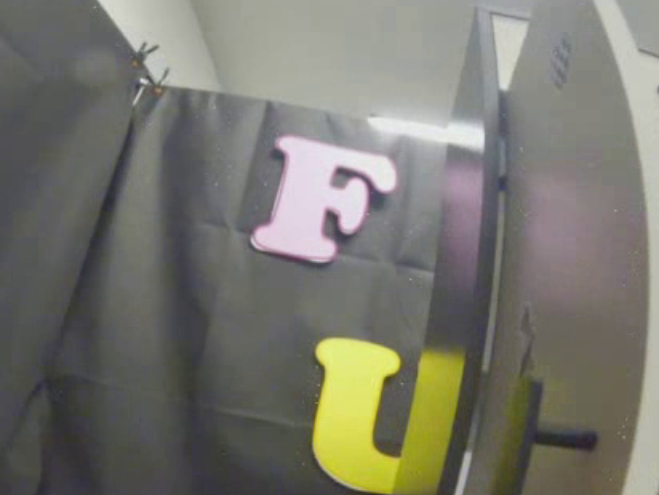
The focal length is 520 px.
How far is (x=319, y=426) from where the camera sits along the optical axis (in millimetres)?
937

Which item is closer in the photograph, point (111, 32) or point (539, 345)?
point (539, 345)

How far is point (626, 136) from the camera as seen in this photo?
0.709 ft

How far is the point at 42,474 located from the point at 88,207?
0.637 meters

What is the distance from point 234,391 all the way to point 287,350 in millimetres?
146

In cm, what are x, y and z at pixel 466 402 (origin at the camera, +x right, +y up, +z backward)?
(12.2, -14.5, -41.1)

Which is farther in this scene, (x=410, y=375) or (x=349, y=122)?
(x=349, y=122)

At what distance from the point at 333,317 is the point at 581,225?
2.738 ft

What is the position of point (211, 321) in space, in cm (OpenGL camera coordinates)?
(-23.9, -16.8, -101.0)

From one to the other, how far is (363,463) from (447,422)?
0.567 metres

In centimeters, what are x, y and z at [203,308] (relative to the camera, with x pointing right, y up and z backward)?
(-25.7, -14.0, -102.0)

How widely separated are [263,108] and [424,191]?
525mm

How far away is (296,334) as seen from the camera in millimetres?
1038

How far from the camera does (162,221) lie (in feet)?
3.550

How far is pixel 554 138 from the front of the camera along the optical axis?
345mm

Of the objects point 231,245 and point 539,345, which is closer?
point 539,345

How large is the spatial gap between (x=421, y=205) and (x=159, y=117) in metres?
0.723

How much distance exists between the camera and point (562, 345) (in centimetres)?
26.6

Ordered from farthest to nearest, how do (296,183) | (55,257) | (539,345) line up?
(296,183) > (55,257) > (539,345)

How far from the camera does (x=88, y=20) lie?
96.5 cm

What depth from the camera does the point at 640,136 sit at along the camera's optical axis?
0.202 m

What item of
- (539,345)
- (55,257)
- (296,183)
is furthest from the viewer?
(296,183)

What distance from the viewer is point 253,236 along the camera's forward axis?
45.08 inches
